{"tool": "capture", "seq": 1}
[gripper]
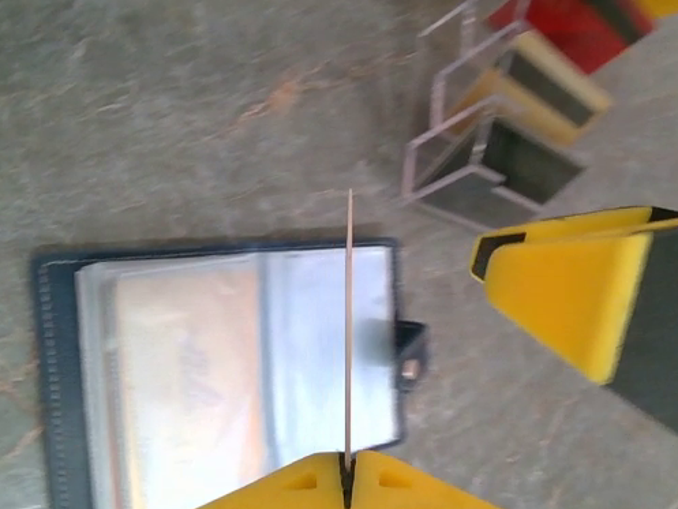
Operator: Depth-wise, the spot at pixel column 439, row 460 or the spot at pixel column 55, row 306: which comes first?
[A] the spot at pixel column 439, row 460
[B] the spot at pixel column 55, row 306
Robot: B
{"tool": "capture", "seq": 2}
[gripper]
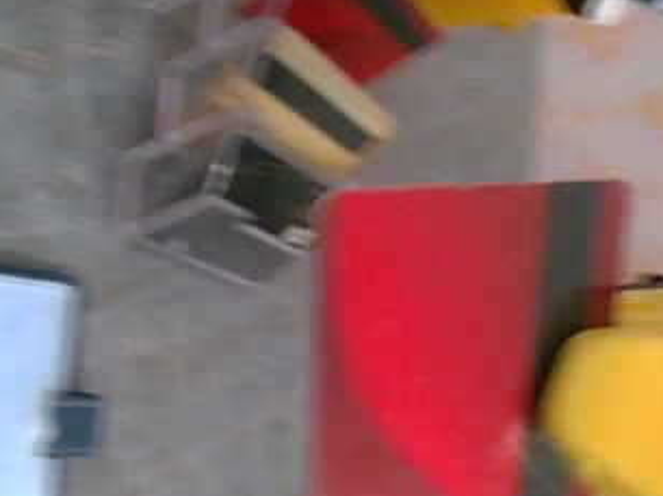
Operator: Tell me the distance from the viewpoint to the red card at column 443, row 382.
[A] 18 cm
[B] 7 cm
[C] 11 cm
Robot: C
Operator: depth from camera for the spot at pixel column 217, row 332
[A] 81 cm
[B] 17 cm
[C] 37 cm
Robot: C
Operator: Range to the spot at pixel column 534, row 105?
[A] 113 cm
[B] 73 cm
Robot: B
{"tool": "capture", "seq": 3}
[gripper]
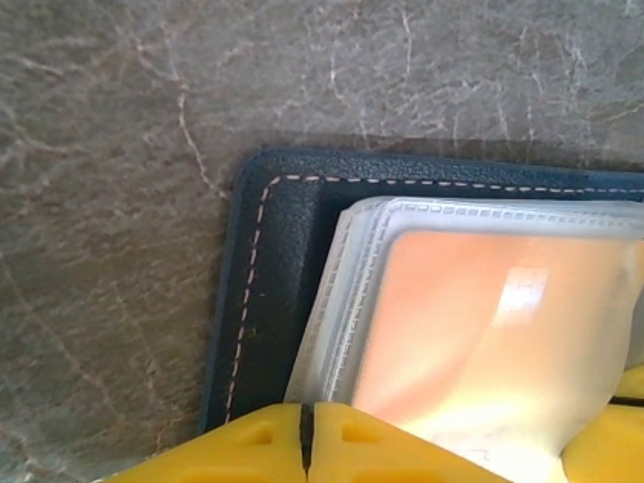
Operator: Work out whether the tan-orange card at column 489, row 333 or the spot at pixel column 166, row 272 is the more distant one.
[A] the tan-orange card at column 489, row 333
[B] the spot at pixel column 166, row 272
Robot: A
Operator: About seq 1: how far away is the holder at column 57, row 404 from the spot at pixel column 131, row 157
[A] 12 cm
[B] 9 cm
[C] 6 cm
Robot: B
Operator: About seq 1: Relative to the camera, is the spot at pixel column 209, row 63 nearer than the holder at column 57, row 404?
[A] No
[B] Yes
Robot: A
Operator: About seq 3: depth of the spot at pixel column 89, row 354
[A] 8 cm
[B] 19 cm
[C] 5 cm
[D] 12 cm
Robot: A
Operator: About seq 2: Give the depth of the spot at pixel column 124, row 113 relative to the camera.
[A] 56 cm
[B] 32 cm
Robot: B
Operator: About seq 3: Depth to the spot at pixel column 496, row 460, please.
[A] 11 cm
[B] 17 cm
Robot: A
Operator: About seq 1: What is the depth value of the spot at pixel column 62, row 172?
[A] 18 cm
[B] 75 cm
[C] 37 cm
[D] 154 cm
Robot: A
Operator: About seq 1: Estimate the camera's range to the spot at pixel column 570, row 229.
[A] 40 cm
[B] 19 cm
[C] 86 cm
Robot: B
